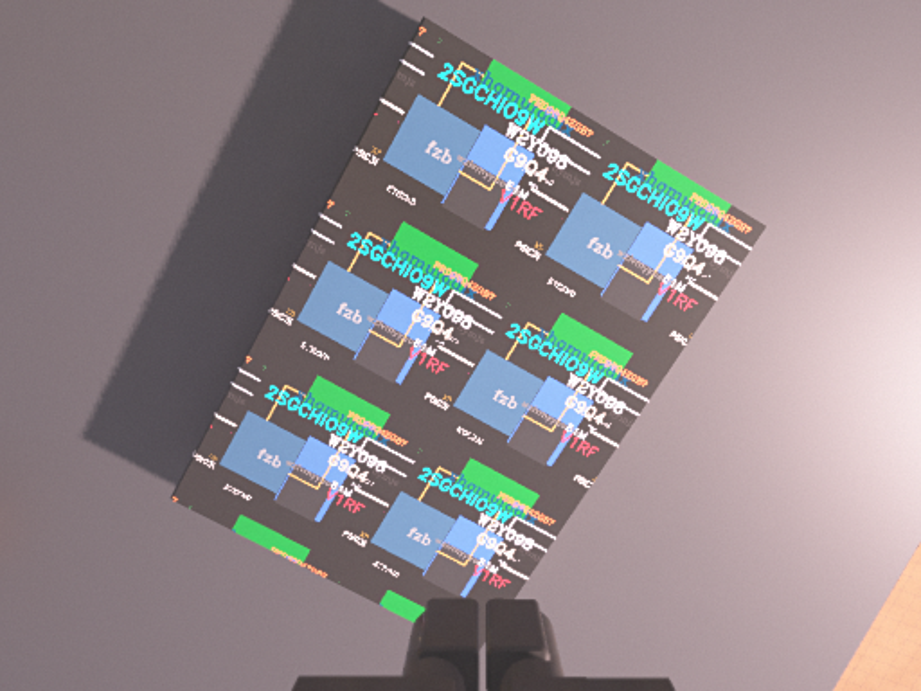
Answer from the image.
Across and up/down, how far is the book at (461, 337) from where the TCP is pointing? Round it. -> 0 in to the left, 2 in up
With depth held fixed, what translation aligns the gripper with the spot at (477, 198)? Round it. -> 0 in to the left, 4 in up
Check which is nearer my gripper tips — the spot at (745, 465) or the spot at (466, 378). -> the spot at (466, 378)
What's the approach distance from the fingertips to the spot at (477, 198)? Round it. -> approx. 5 in
